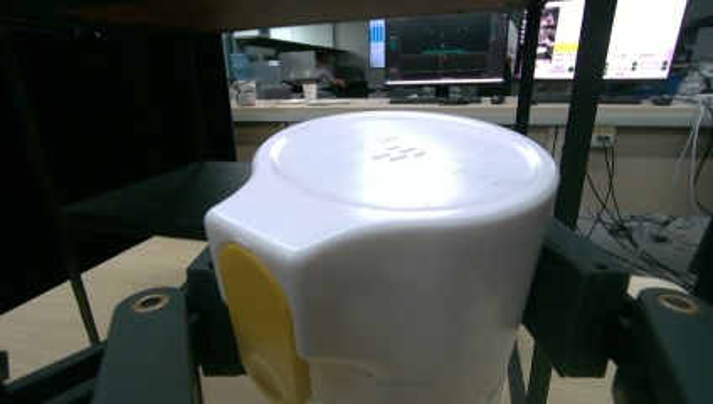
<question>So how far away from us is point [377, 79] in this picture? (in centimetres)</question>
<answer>roughly 415 cm</answer>
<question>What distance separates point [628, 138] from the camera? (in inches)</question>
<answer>roughly 50 in</answer>
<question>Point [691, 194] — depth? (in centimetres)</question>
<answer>roughly 127 cm</answer>
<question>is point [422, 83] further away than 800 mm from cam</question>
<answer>yep</answer>
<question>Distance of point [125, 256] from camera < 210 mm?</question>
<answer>nope</answer>
